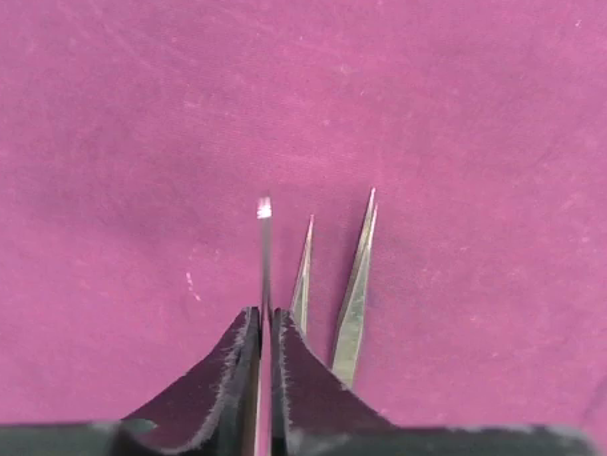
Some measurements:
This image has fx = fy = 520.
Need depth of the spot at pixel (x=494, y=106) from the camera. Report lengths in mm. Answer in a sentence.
The distance between the lens and the spot at pixel (x=494, y=106) is 174 mm.
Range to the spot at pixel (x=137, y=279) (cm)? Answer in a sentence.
In this image, the depth of the spot at pixel (x=137, y=279) is roughly 20.4 cm.
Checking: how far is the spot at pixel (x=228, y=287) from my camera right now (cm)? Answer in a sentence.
The spot at pixel (x=228, y=287) appears at a camera distance of 20.4 cm.
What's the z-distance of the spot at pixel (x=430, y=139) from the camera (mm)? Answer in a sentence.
The spot at pixel (x=430, y=139) appears at a camera distance of 179 mm.
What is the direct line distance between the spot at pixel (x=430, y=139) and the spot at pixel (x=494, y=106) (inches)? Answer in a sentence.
The segment joining the spot at pixel (x=430, y=139) and the spot at pixel (x=494, y=106) has a length of 0.9 in.
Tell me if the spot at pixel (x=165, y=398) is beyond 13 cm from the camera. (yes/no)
no
